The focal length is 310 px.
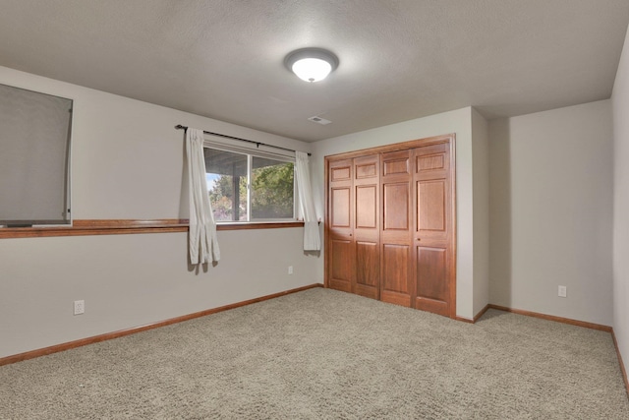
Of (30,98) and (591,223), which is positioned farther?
(591,223)

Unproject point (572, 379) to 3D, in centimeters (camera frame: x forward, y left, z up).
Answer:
(224, -185, -121)

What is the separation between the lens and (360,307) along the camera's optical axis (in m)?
3.95

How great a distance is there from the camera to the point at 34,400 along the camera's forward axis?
199cm

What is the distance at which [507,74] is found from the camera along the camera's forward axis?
2.62 metres

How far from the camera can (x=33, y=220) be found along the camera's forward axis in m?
2.65

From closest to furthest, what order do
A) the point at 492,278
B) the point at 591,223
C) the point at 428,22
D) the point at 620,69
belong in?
the point at 428,22, the point at 620,69, the point at 591,223, the point at 492,278

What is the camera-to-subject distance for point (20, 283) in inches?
99.0

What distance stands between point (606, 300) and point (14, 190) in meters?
5.58

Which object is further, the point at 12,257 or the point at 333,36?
the point at 12,257

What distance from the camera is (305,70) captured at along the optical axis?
2.39 meters

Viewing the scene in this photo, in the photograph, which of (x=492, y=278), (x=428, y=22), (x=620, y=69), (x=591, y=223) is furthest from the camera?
(x=492, y=278)

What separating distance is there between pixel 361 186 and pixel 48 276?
3.59 metres

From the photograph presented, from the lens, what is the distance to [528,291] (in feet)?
12.0

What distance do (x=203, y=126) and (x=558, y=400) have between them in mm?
4098

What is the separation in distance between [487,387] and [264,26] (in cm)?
282

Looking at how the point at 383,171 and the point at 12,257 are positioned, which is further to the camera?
the point at 383,171

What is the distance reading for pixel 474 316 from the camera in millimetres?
3443

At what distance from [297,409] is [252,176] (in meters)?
3.11

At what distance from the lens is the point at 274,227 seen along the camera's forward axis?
4473 millimetres

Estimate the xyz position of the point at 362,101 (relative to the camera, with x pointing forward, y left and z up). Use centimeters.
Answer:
(327, -50, 113)

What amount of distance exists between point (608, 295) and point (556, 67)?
2.37 m

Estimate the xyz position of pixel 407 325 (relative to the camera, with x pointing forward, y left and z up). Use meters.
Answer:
(3.33, -0.99, -1.22)
